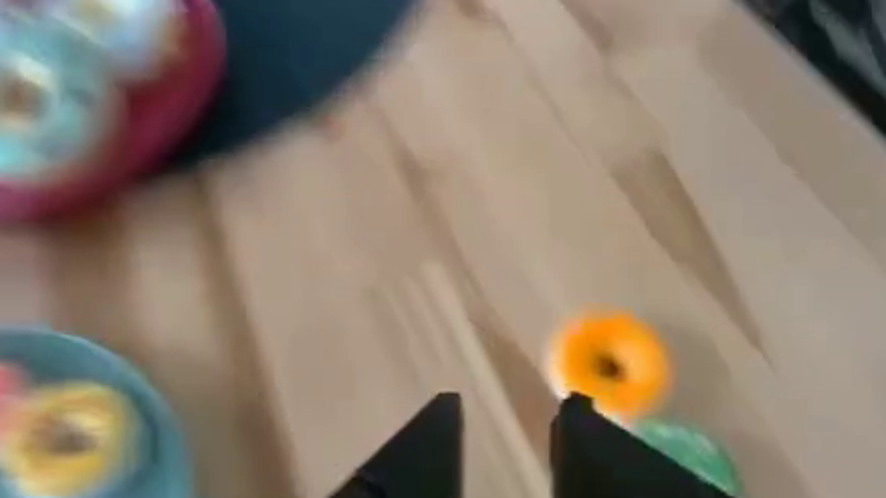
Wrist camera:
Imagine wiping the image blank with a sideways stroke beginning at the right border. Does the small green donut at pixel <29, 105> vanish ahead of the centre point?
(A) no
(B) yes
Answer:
(A) no
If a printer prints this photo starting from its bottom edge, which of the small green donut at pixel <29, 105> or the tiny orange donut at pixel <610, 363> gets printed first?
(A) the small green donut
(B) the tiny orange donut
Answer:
(B) the tiny orange donut
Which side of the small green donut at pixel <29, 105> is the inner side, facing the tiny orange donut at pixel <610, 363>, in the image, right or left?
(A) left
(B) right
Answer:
(B) right
